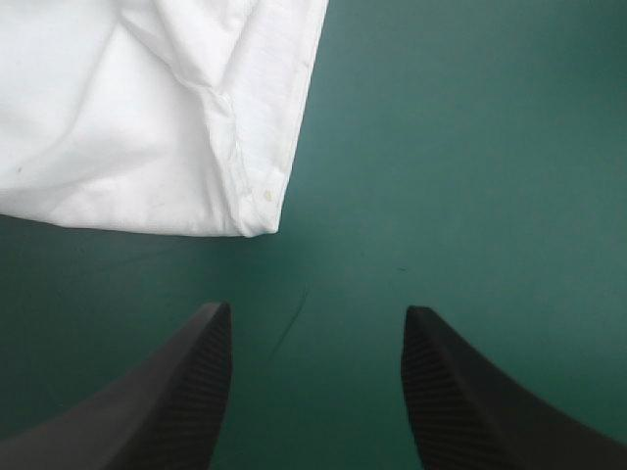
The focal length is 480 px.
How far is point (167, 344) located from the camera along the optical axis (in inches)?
3.78

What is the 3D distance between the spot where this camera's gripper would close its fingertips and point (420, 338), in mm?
29

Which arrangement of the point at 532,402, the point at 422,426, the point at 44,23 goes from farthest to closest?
the point at 44,23 > the point at 422,426 > the point at 532,402

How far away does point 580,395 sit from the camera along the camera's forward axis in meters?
0.293

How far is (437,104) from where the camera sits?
276 mm

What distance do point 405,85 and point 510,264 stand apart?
0.398ft

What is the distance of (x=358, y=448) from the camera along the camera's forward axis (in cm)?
27.5

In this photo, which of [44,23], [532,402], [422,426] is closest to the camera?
[532,402]

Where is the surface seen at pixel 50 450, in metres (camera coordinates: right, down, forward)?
(-0.033, 0.030, 0.061)

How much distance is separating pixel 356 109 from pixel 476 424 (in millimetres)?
214

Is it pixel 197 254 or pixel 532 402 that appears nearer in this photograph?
pixel 532 402

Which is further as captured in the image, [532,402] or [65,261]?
[65,261]

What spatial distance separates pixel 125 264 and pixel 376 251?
13.6cm

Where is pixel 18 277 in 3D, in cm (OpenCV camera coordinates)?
(-14.9, 3.3, 24.8)

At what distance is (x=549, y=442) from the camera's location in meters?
0.066

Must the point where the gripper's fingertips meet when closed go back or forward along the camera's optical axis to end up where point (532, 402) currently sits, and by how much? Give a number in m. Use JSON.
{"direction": "back", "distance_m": 0.044}

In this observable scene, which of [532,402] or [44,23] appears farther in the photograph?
[44,23]

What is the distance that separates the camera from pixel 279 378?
0.268 metres

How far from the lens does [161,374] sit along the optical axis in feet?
0.278

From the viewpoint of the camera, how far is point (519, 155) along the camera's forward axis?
0.932 feet

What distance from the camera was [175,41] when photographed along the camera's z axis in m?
0.248

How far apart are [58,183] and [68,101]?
0.042 meters

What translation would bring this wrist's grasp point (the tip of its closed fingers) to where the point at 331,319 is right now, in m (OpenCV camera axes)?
(0.009, 0.028, 0.149)

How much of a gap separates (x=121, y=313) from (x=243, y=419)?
87 mm

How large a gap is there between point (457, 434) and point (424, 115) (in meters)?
0.216

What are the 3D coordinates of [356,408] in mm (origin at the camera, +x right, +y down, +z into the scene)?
(25, 111, 275)

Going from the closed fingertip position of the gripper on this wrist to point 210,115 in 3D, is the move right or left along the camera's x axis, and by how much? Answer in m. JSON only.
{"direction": "left", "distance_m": 0.051}
